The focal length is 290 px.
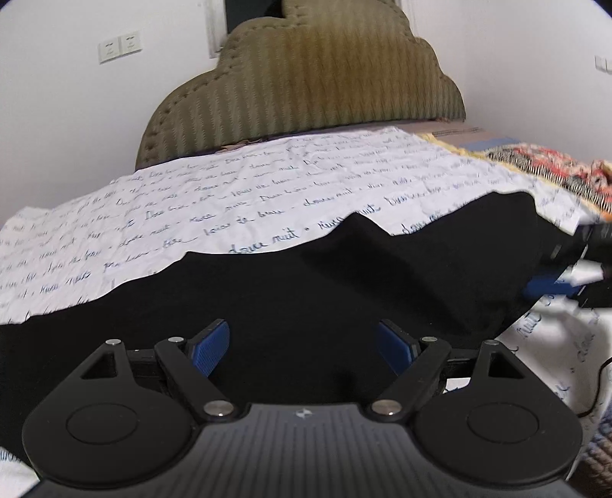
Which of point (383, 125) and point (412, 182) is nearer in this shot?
point (412, 182)

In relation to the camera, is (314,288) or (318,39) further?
(318,39)

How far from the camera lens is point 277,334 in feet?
0.688

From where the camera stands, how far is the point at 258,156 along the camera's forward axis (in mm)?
675

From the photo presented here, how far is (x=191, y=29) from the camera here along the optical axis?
801 mm

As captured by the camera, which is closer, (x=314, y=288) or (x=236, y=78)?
(x=314, y=288)

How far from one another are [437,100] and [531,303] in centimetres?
181.7

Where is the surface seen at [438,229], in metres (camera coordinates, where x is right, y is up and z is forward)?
(0.171, 0.034, 0.336)

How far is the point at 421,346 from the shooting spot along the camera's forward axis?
0.100 meters

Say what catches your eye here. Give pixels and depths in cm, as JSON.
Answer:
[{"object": "olive quilted headboard", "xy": [306, 84], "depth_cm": 110.4}]

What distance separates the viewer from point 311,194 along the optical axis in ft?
1.492

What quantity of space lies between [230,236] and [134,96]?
3.031 feet

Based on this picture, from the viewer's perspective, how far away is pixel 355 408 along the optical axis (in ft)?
0.197

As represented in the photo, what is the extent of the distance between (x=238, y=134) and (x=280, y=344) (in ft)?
3.486

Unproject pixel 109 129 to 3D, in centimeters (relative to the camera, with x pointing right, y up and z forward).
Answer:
(-73.8, 48.4, 82.8)

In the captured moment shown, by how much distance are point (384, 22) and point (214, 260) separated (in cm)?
159.7

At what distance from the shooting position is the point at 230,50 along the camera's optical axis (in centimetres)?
89.4

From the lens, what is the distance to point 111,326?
0.222 metres
